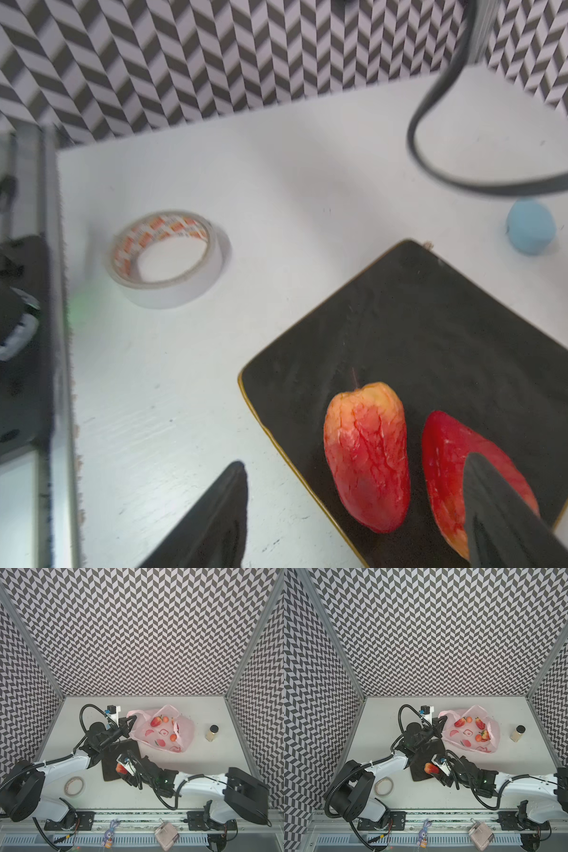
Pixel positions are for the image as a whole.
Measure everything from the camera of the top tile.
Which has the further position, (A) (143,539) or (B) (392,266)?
(B) (392,266)

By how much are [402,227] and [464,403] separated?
0.183 meters

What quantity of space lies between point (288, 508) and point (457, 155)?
440mm

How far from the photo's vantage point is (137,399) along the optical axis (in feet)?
0.812

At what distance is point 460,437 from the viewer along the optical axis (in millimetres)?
172

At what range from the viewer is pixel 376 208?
354mm

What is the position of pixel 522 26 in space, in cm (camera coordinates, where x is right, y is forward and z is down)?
(39.8, 48.4, -40.4)

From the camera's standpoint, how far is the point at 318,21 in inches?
18.66

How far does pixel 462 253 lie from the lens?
31.0 centimetres

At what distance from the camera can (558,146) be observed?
43.0cm

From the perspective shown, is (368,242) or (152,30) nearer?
(368,242)

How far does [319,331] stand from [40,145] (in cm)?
42.1

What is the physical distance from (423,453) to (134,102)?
52.0cm

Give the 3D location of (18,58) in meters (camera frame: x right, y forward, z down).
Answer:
(-0.294, 0.403, -0.237)

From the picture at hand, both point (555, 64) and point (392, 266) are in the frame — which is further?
point (555, 64)

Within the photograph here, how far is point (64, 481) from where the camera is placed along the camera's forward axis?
0.219 meters

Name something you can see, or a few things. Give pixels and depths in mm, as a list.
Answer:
- plate [424, 319]: 260 mm

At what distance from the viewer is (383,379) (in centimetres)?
23.4
